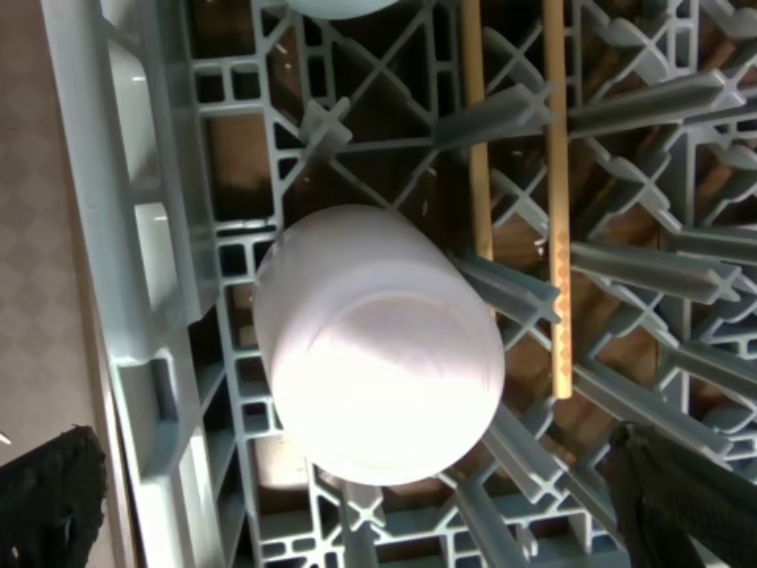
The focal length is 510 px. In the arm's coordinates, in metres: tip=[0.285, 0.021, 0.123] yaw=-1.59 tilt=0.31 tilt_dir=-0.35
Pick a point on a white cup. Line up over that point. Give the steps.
White cup: pixel (374, 325)
Spot straight below the gripper: (332, 417)
Error right in the image ≈ 0.009 m
Error up in the image ≈ 0.022 m
Image right, in the arm's axes = (cos(yaw), sin(yaw)) = (cos(-1.59), sin(-1.59)) = (-0.019, -1.000)
Image up, in the arm's axes = (-sin(yaw), cos(yaw)) = (1.000, -0.019)
Move = error right × image right + error up × image up = 0.009 × (-0.019, -1.000) + 0.022 × (1.000, -0.019) = (0.022, -0.009) m
Goal = tip + move = (0.285, 0.021) + (0.022, -0.009) = (0.307, 0.012) m
Length of the move = √(0.022² + (-0.009)²) = 0.024 m
Already lined up (within 0.02 m)? 0.024 ≥ 0.02, so no
